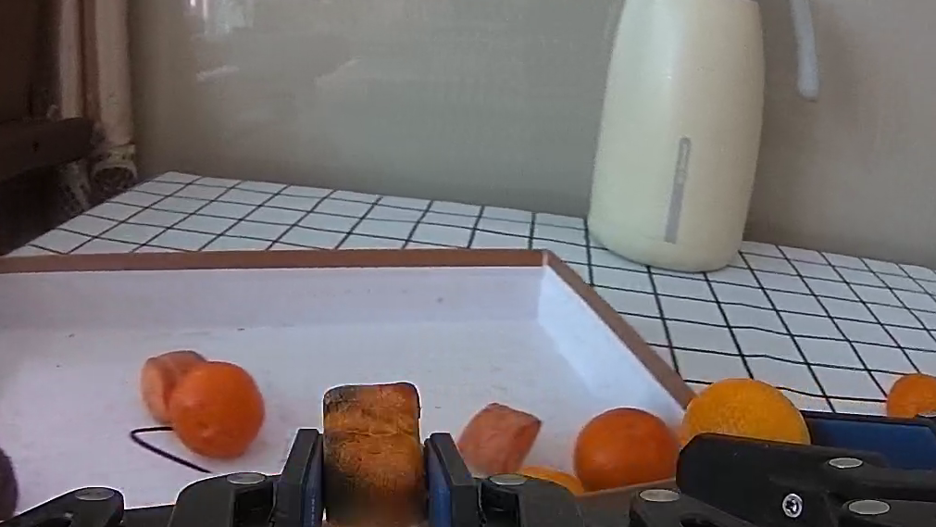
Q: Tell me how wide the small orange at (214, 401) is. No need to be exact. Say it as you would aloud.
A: thirty-eight millimetres
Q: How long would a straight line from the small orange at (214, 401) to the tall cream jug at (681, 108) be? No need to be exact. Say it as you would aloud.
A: three hundred eighty-five millimetres
